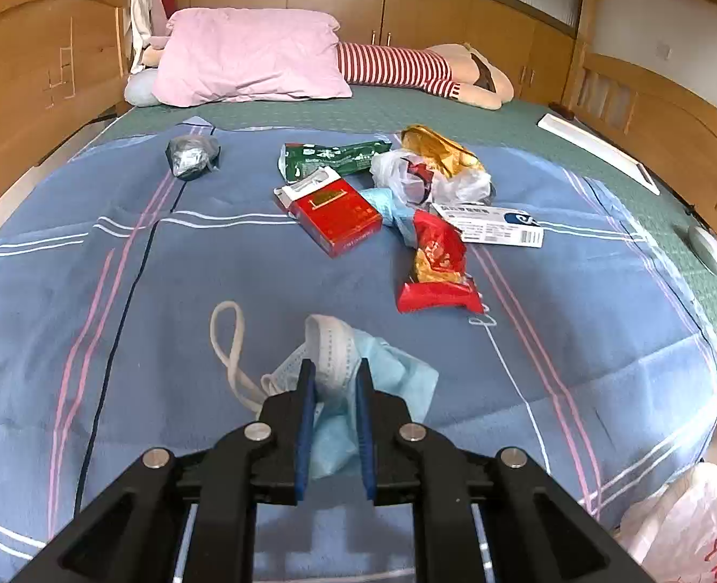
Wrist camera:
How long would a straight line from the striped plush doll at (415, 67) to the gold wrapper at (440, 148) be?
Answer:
78.5 cm
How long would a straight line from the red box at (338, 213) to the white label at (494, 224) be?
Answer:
16.3 cm
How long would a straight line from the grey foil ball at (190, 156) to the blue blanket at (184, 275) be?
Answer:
19.3 cm
